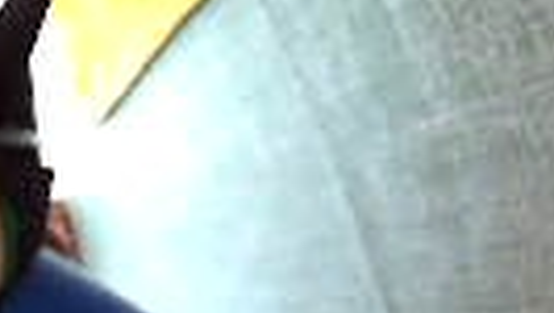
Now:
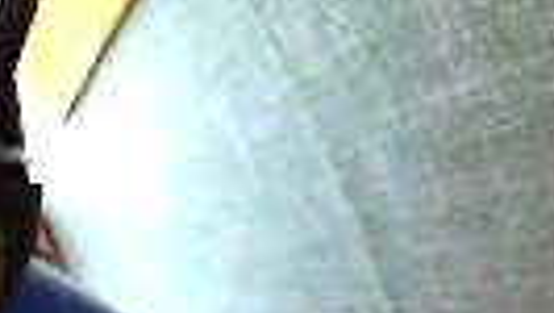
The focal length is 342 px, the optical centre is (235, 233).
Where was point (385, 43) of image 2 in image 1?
[384, 83]
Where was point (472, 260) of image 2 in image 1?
[447, 258]
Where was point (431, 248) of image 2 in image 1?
[414, 247]
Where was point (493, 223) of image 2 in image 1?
[462, 228]
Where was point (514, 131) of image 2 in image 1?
[479, 155]
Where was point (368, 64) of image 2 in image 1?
[370, 99]
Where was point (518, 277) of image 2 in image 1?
[485, 272]
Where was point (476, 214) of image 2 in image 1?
[451, 220]
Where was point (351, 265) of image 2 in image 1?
[349, 260]
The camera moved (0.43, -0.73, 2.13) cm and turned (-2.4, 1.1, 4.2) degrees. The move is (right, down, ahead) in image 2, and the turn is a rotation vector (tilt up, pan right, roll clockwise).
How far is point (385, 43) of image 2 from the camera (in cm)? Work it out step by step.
In image 1: (384, 83)
Lens distortion: too large to triangulate
Depth by eye ≈ 6.2 cm
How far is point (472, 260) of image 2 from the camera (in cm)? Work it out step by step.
In image 1: (447, 258)
Lens distortion: too large to triangulate
Depth by eye ≈ 6.8 cm
